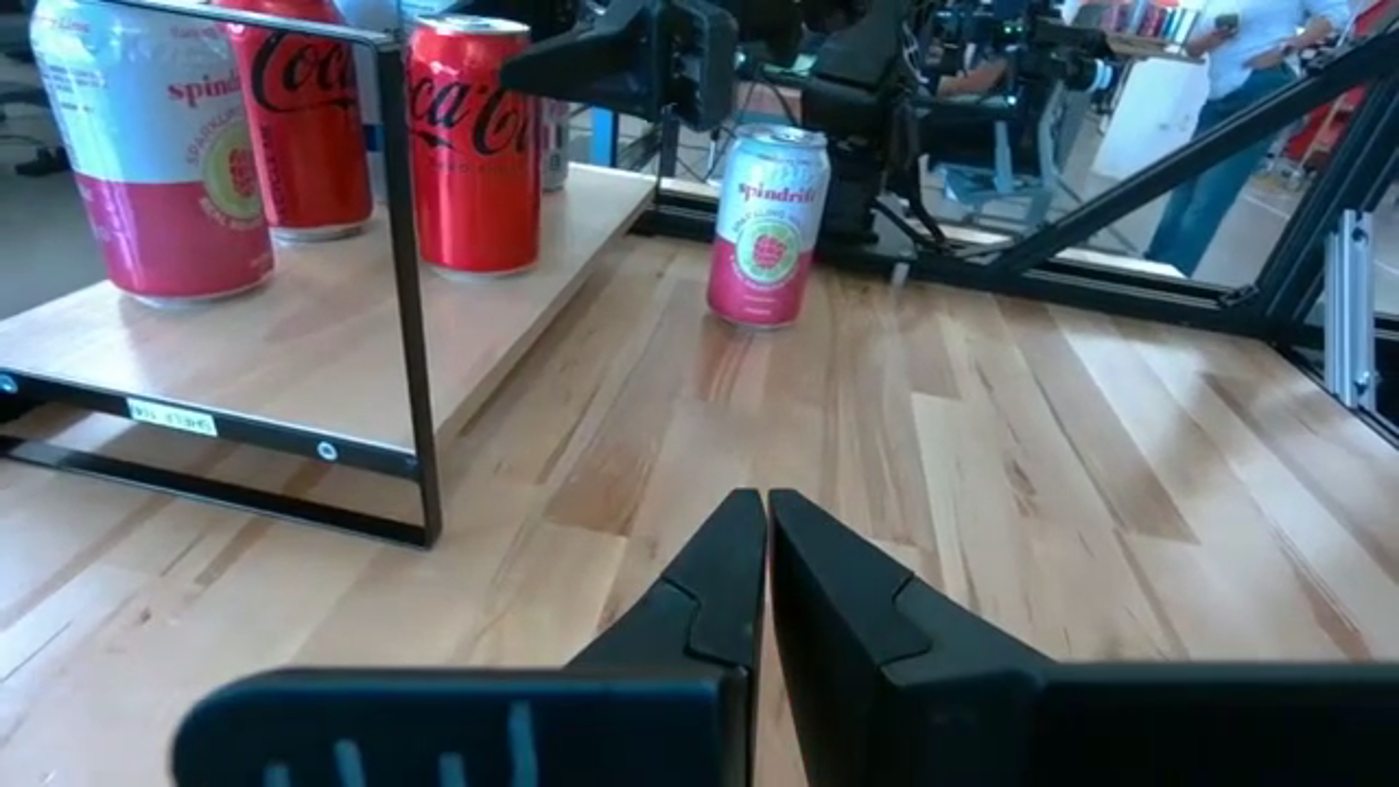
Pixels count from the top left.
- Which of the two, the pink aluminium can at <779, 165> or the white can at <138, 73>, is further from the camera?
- The pink aluminium can.
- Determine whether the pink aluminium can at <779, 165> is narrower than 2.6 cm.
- No.
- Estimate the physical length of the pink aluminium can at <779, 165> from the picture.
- Approximately 12.3 cm.
